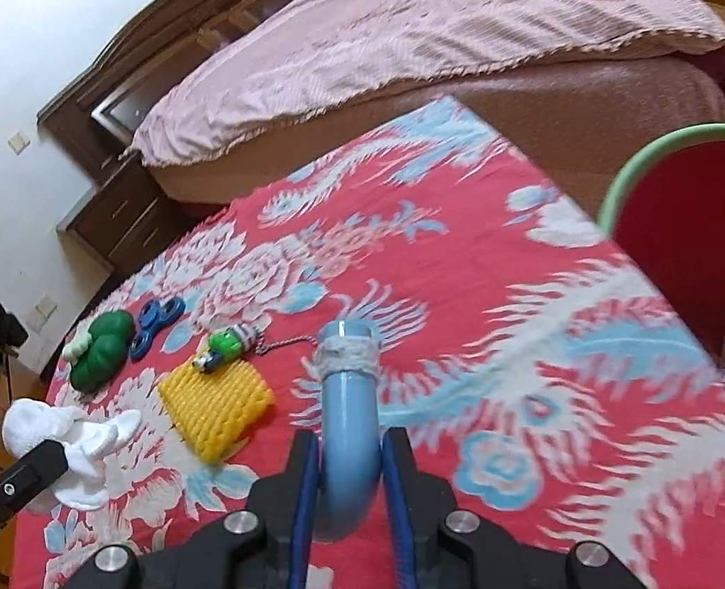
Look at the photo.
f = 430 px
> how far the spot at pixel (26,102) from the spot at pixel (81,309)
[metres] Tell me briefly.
It's about 1.082 metres.
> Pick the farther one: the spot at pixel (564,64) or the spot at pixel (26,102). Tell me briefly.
I'd go with the spot at pixel (26,102).
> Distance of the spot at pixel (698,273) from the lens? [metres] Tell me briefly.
It's roughly 0.307 metres from the lens.
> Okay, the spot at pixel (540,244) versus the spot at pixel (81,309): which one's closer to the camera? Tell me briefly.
It looks like the spot at pixel (540,244) is nearer.
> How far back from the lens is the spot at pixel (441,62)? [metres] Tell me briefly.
Roughly 0.702 metres.
